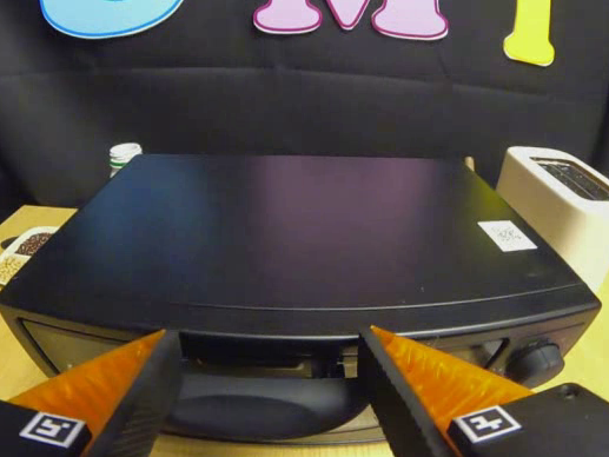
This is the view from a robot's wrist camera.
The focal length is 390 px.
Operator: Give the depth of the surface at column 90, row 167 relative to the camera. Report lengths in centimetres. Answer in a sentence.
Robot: The estimated depth of the surface at column 90, row 167 from the camera is 68.2 centimetres.
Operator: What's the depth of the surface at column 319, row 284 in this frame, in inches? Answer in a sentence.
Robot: From the viewpoint of this photo, the surface at column 319, row 284 is 7.0 inches away.
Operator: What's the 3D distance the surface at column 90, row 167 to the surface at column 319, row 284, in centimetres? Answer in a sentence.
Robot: The straight-line distance between the surface at column 90, row 167 and the surface at column 319, row 284 is 68.6 centimetres.
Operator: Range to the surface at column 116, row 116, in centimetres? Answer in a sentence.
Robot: Relative to the camera, the surface at column 116, row 116 sits at a depth of 63.5 centimetres.
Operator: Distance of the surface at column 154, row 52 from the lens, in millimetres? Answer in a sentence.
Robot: The distance from the camera to the surface at column 154, row 52 is 580 millimetres.
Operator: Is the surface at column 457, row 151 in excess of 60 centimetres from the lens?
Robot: Yes
